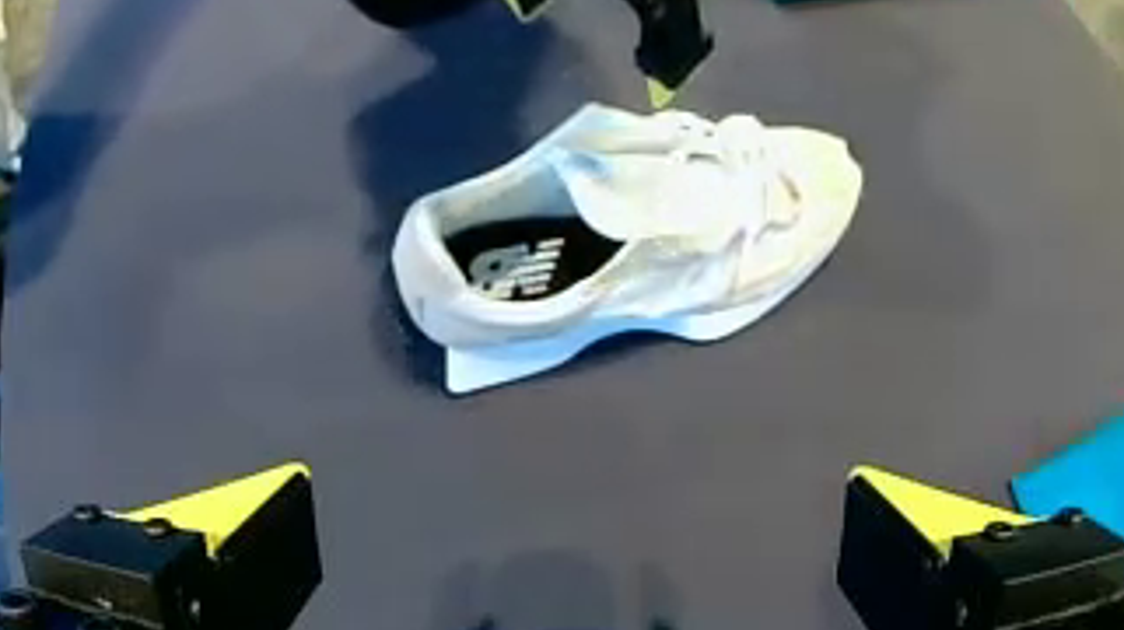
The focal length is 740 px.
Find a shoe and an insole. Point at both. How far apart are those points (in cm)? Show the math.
Shoe: at (681, 225), depth ≈ 36.6 cm
Insole: at (523, 260), depth ≈ 41.2 cm
Gap across the image ≈ 8.5 cm
Depth gap = 41.2 − 36.6 = 4.6 cm
Total distance = √(gap across the image² + depth gap²) = √(8.5² + 4.6²) = 9.7 cm
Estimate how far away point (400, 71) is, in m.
0.528
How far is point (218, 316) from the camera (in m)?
0.431
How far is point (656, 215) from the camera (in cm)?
36.9
